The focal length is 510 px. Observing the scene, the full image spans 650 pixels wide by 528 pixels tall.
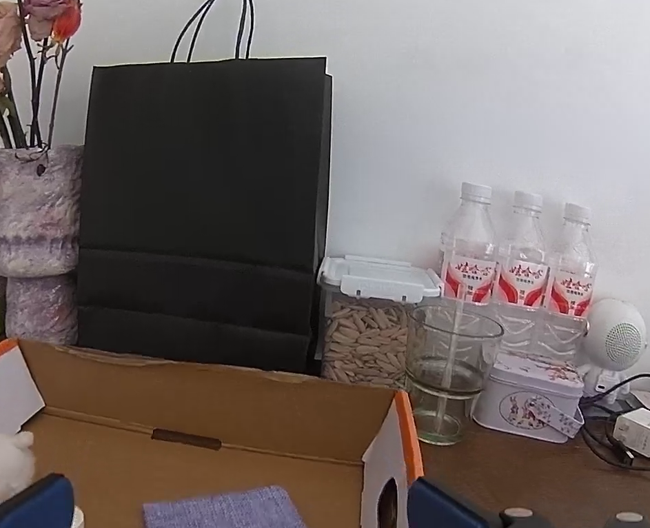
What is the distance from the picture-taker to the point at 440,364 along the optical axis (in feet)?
1.384

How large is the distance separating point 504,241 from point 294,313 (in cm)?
24.2

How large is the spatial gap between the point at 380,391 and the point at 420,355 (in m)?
0.077

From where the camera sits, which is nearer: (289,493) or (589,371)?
(289,493)

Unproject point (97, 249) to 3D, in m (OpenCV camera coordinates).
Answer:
(-0.238, -0.021, 0.506)

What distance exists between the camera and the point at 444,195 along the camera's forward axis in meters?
0.575

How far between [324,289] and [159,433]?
20.8 cm

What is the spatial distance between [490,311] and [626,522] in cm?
47.3

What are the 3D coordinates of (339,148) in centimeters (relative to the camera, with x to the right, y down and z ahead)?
(1.9, -13.2, 57.7)

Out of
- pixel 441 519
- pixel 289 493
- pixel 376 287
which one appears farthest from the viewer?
pixel 376 287

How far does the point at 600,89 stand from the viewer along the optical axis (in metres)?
0.534

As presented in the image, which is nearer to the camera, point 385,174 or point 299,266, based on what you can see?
point 299,266

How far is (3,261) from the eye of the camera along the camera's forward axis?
1.626 ft

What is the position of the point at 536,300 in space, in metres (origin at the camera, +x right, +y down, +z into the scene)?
(0.235, 0.031, 0.533)

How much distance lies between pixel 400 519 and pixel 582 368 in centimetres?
40.0

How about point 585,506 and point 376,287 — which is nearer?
point 585,506

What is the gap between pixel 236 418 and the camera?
15.20 inches

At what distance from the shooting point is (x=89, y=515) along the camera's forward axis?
0.281 m

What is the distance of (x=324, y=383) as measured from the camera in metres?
0.374

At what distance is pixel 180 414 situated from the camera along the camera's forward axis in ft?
1.275

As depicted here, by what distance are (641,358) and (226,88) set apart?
59.1cm

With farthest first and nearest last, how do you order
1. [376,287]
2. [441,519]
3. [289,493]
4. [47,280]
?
[47,280], [376,287], [289,493], [441,519]

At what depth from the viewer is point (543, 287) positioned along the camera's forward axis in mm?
534
